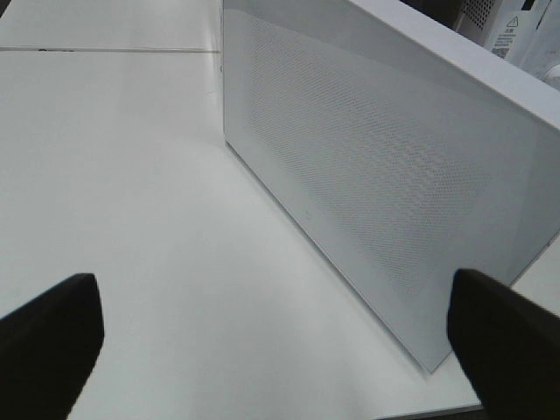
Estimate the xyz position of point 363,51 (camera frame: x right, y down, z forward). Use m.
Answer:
(0.056, -0.092, 0.287)

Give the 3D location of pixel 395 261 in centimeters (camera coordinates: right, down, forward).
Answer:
(9.2, 5.6, 34.3)

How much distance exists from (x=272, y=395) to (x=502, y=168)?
0.813 feet

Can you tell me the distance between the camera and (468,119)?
0.240m

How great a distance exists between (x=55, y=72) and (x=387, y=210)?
54.3 cm

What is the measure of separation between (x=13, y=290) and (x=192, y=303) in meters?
0.162

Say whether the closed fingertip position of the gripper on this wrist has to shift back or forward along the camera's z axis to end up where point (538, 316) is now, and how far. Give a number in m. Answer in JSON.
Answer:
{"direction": "back", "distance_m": 0.029}

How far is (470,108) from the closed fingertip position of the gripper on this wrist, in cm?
17.4

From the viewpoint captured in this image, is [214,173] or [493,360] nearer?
[493,360]

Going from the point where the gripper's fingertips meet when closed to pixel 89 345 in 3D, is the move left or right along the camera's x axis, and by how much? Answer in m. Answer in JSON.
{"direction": "left", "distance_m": 0.049}

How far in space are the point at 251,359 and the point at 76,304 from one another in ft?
0.958

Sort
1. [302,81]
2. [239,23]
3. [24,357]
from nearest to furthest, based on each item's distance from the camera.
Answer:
1. [24,357]
2. [302,81]
3. [239,23]

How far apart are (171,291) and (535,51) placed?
18.58 inches

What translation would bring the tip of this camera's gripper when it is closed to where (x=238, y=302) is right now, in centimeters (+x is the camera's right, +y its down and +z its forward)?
(-3.7, 7.3, 28.6)

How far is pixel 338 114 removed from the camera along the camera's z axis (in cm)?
33.4

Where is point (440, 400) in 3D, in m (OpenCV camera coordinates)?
(0.134, 0.173, 0.361)

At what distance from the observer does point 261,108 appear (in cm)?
43.7

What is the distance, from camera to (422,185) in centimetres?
28.7

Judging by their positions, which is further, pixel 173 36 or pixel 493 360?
pixel 173 36

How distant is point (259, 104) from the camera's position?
43.9 cm

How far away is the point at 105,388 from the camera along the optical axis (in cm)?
34.7

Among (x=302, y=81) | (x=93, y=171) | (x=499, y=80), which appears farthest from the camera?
(x=93, y=171)

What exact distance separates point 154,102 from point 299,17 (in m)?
0.333

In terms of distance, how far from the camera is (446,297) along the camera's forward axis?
30.7cm

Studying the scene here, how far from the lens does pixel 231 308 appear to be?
40.2 centimetres

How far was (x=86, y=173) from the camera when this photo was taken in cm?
50.4

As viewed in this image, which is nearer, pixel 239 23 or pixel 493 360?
pixel 493 360
